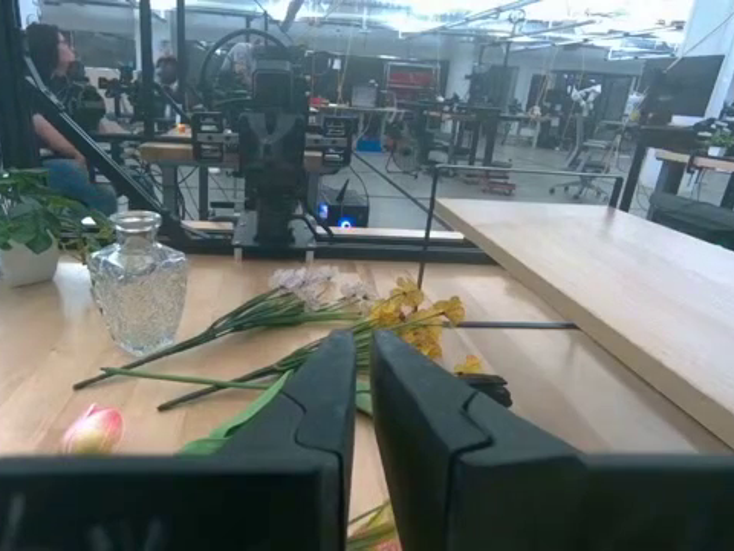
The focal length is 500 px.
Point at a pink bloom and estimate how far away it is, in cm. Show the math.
Location: (94, 435)
Edge pixels: (68, 429), (121, 429)
Span in the image = 121 - 68 = 53 px
Real span ≈ 3.2 cm
Distance = focal length · real span / span in the image = 500 · 3.2 / 53 = 30.2 cm
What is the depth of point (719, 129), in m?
3.183
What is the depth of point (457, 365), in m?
0.482
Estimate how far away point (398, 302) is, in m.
0.502
